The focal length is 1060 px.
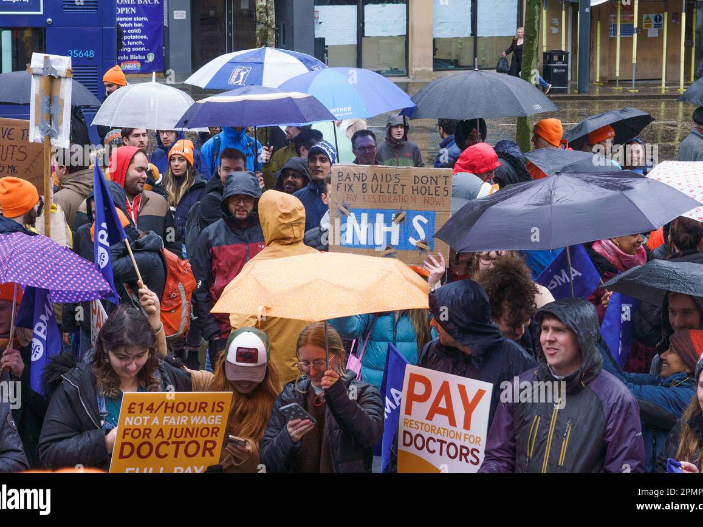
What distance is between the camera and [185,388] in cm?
504

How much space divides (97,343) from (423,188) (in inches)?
78.1

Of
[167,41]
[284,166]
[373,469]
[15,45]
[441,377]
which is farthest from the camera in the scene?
[167,41]

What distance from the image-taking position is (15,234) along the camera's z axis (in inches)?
210

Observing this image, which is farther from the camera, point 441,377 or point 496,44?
point 496,44

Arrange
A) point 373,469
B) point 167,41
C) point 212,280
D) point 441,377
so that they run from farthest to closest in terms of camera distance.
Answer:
1. point 167,41
2. point 212,280
3. point 373,469
4. point 441,377

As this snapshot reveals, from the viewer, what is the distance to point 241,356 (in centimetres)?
494

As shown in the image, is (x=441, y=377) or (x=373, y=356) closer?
(x=441, y=377)

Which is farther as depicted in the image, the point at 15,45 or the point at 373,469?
the point at 15,45

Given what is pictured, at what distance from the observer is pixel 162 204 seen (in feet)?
26.3

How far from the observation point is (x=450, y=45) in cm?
2906

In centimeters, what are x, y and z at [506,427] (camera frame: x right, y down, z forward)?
(64, 67, 435)

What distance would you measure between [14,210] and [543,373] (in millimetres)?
3584

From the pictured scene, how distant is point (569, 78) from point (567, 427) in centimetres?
2485

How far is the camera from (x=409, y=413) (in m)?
4.75

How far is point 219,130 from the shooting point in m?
11.0

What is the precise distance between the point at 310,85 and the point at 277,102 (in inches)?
62.3

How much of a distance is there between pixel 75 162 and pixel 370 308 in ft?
14.5

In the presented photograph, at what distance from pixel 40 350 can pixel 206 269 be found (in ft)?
6.10

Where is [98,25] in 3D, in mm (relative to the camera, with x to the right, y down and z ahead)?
(-3633, -3420, 15171)

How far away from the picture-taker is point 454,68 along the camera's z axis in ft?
95.9

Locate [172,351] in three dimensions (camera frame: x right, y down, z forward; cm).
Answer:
(-115, 57, 682)
